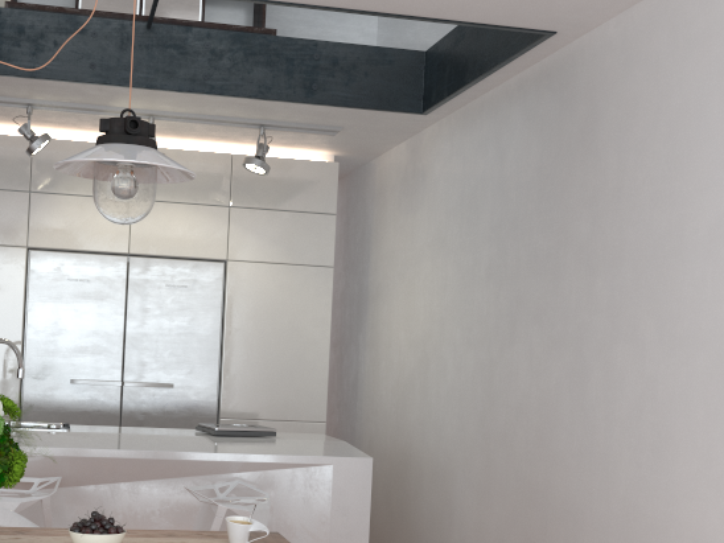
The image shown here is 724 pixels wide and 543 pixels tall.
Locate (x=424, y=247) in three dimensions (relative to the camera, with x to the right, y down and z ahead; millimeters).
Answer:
(320, -119, 6084)

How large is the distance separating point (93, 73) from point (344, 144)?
1.76m

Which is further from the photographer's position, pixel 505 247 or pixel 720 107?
pixel 505 247

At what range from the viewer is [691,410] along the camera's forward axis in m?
3.47

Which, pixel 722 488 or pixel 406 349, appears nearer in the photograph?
pixel 722 488

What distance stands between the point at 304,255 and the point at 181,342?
2.90ft

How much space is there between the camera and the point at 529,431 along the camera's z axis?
4.60m

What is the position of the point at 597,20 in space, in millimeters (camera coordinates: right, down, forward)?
(818, -870, 4221)

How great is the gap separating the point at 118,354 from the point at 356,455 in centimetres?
212

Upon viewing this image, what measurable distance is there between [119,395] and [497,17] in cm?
338

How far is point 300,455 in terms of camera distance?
4.87 m

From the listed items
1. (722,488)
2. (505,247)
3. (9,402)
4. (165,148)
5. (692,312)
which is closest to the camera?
(9,402)

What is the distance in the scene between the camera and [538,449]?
4504mm

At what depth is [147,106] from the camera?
5.91 meters

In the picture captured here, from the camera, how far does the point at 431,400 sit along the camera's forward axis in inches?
228

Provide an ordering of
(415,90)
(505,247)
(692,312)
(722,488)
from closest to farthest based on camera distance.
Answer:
(722,488) < (692,312) < (505,247) < (415,90)

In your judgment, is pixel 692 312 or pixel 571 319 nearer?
pixel 692 312

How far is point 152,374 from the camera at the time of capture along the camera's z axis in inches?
261

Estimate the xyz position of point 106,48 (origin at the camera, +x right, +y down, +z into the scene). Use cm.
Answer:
(-118, -103, 545)

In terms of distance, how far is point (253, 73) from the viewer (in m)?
5.62

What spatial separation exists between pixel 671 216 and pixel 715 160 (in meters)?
0.27

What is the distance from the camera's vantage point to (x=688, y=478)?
3453 millimetres

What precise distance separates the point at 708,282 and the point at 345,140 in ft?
11.3
